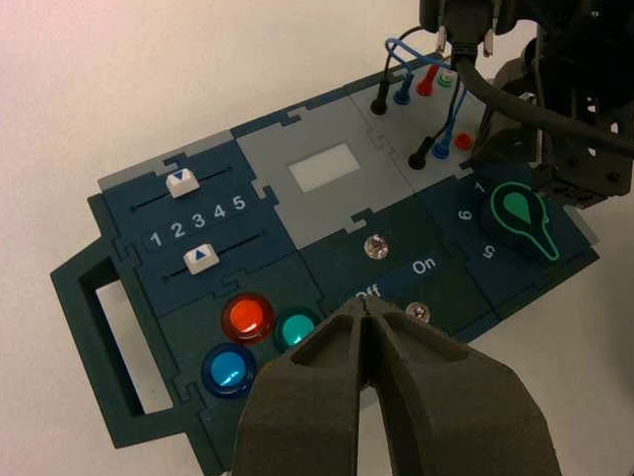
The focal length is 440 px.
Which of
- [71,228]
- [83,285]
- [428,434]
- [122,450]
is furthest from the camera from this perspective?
[71,228]

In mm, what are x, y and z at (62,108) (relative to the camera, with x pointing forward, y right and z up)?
(424, -240, 123)

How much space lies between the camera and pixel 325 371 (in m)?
0.086

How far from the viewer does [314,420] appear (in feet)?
0.234

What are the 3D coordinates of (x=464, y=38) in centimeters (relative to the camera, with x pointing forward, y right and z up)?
(20.1, 6.9, 9.3)

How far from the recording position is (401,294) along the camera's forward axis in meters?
0.296

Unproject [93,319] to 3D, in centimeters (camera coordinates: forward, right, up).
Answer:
(27.4, -13.6, -5.0)

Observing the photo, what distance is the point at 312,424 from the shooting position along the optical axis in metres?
0.071

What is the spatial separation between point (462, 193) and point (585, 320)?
183 mm

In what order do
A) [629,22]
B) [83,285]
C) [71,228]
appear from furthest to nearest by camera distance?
1. [71,228]
2. [83,285]
3. [629,22]

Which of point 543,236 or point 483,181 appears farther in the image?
point 483,181

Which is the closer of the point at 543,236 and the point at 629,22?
the point at 629,22

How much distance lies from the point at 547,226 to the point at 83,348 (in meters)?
0.326

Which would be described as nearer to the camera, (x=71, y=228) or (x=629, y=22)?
(x=629, y=22)

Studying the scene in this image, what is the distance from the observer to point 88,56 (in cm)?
44.8

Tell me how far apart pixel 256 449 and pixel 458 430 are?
3.2 cm

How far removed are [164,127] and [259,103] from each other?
0.096 metres

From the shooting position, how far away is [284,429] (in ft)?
0.232

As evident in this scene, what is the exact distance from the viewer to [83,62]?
1.460ft

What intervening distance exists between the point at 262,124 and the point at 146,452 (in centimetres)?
25.8

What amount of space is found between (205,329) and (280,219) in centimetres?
8.9

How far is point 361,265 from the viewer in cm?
30.1

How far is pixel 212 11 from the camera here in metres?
0.486
